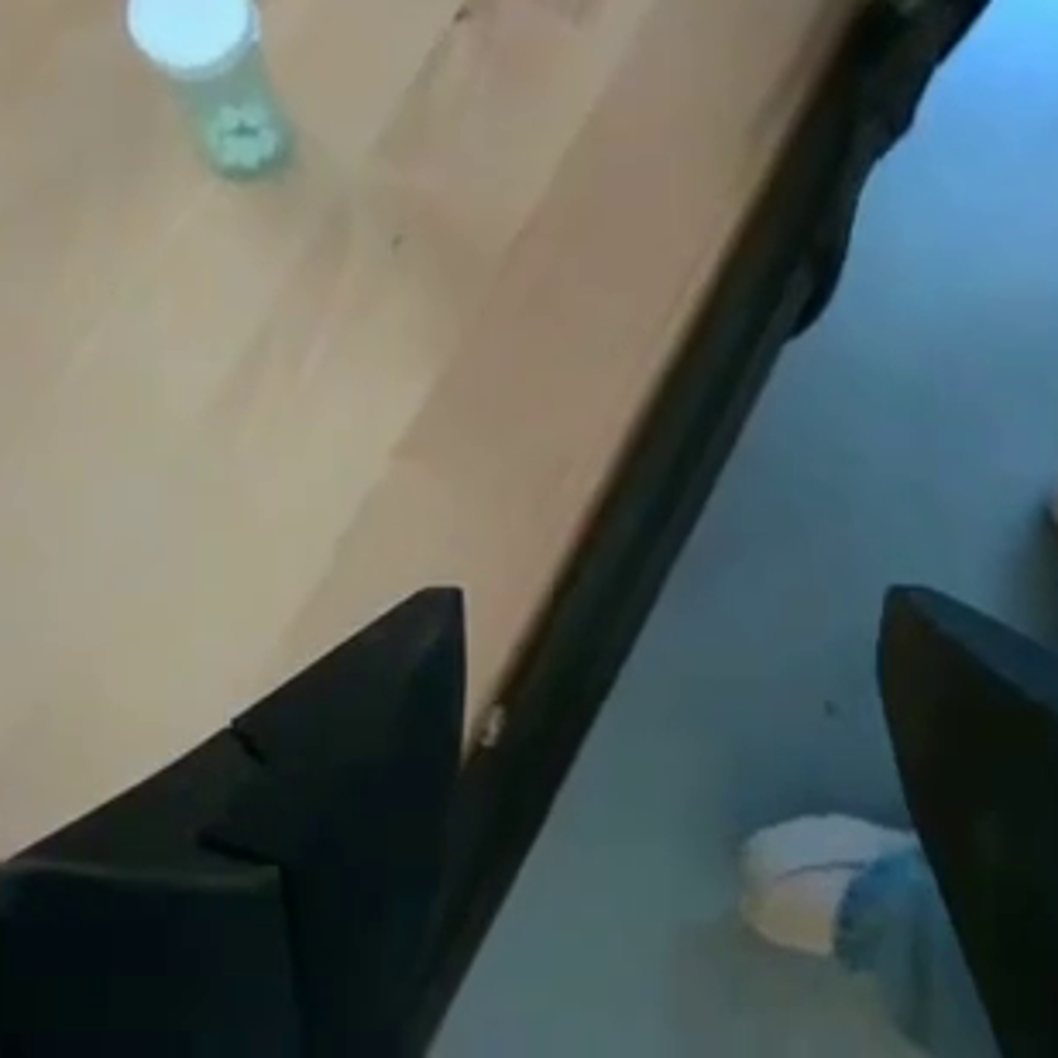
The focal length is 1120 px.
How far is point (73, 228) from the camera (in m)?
0.294
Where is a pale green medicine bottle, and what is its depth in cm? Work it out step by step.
Location: (190, 8)
Endpoints: (176, 94), (260, 41)
Apparent size = sqrt((260 - 176)^2 + (94 - 41)^2) = 99 px
Actual size: about 2.3 cm
Distance from the camera = focal length * actual size / apparent size = 1120 * 2.3 / 99 = 26.0 cm
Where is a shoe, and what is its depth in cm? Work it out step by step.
Location: (802, 863)
Endpoints: (761, 936), (849, 818)
Apparent size = sqrt((849 - 761)^2 + (936 - 818)^2) = 147 px
Actual size: about 13.2 cm
Distance from the camera = focal length * actual size / apparent size = 1120 * 13.2 / 147 = 100.6 cm
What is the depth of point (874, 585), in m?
1.110
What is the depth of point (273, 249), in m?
0.298
